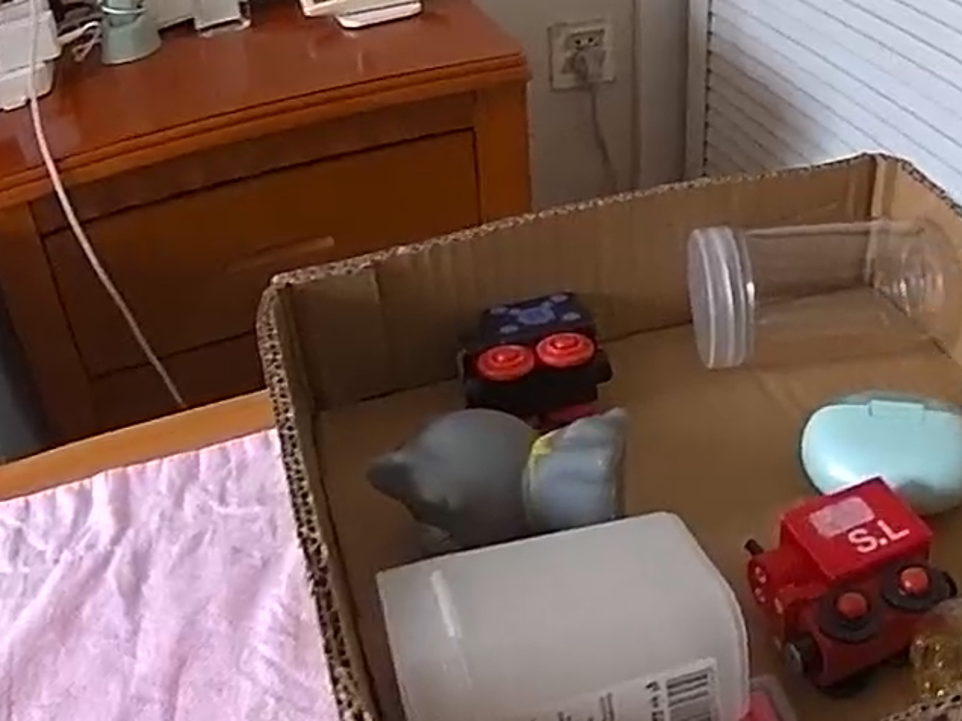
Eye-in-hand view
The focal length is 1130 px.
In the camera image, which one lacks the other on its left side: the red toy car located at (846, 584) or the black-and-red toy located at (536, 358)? The black-and-red toy
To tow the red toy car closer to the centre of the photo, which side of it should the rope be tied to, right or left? Left
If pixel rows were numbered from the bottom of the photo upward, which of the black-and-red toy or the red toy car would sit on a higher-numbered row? The black-and-red toy
